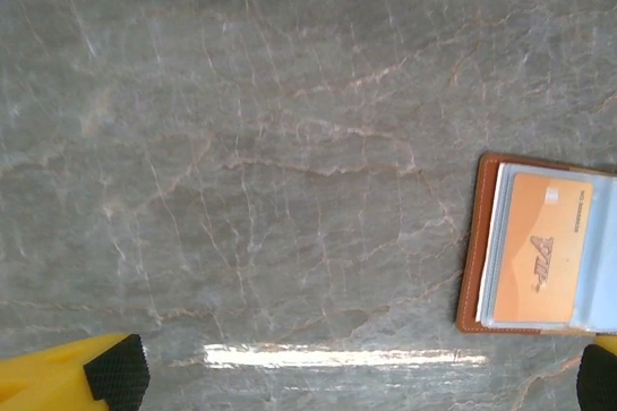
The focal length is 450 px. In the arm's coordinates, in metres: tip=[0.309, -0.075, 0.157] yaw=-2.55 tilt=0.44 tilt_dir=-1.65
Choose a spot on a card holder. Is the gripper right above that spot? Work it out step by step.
Card holder: at (577, 251)
Where the gripper would land: (286, 230)
Gap right in the image ~ 0.172 m
Gap up in the image ~ -0.023 m
Image right, in the arm's axes = (cos(yaw), sin(yaw)) = (cos(-2.55), sin(-2.55)) = (-0.830, -0.558)
Image up, in the arm's axes = (-sin(yaw), cos(yaw)) = (0.558, -0.830)
Move = gap right * image right + gap up * image up = 0.172 * (-0.830, -0.558) + (-0.023) * (0.558, -0.830) = (-0.156, -0.077) m
Goal = tip + move = (0.309, -0.075) + (-0.156, -0.077) = (0.153, -0.152) m
Distance to move = sqrt((-0.156)**2 + (-0.077)**2) = 0.174 m
Lined up (within 0.02 m)? 0.174 >= 0.02, so no
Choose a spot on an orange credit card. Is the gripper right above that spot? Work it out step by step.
Orange credit card: at (540, 249)
Where the gripper would land: (286, 230)
Gap right in the image ~ 0.145 m
Gap up in the image ~ -0.019 m
Image right, in the arm's axes = (cos(yaw), sin(yaw)) = (cos(-2.55), sin(-2.55)) = (-0.830, -0.558)
Image up, in the arm's axes = (-sin(yaw), cos(yaw)) = (0.558, -0.830)
Move = gap right * image right + gap up * image up = 0.145 * (-0.830, -0.558) + (-0.019) * (0.558, -0.830) = (-0.131, -0.065) m
Goal = tip + move = (0.309, -0.075) + (-0.131, -0.065) = (0.178, -0.140) m
Distance to move = sqrt((-0.131)**2 + (-0.065)**2) = 0.146 m
Lined up (within 0.02 m)? 0.146 >= 0.02, so no
